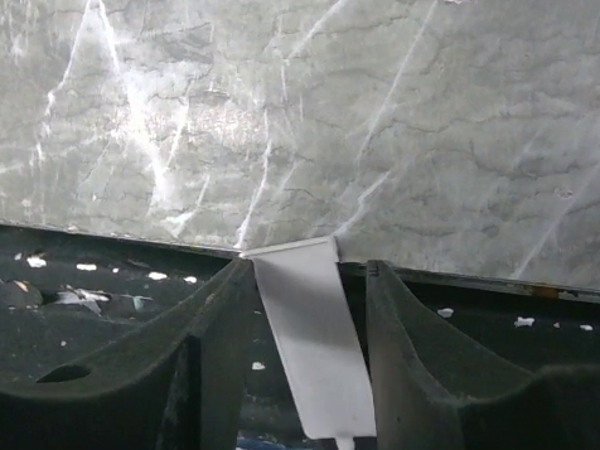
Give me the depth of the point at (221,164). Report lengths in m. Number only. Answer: 0.14
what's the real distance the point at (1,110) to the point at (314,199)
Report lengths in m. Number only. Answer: 0.09
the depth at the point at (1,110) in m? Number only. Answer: 0.15
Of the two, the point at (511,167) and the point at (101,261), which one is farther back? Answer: point at (101,261)
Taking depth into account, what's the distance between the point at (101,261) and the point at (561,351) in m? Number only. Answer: 0.13
